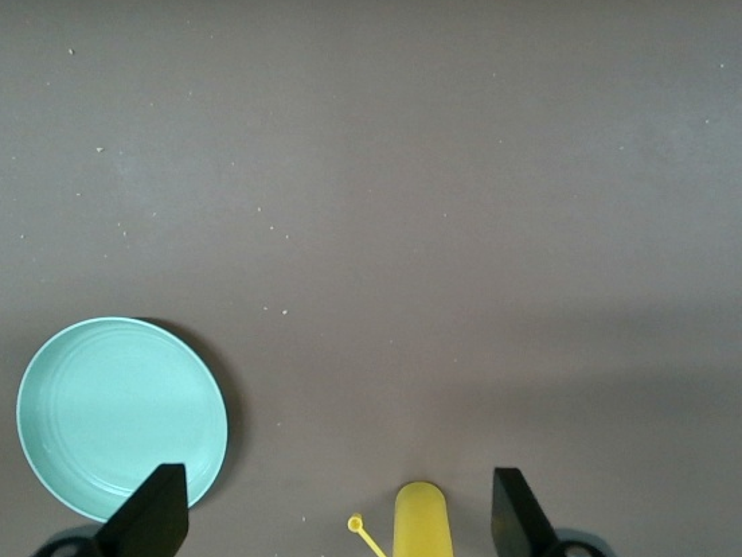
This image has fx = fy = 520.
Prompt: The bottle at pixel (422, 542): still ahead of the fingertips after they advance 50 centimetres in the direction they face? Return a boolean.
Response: false

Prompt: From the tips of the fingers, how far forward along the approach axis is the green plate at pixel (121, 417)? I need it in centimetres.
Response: 32.4

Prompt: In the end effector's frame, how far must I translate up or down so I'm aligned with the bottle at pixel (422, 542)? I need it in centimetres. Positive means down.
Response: 16.0

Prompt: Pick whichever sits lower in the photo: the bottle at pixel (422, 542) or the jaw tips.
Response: the bottle at pixel (422, 542)

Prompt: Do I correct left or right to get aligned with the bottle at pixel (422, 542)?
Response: right

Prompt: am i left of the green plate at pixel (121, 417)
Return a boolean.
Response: false

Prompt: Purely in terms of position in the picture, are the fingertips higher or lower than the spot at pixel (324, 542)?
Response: higher

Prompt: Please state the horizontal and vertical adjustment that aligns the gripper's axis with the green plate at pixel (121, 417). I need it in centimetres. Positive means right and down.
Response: [-23.3, 10.2]

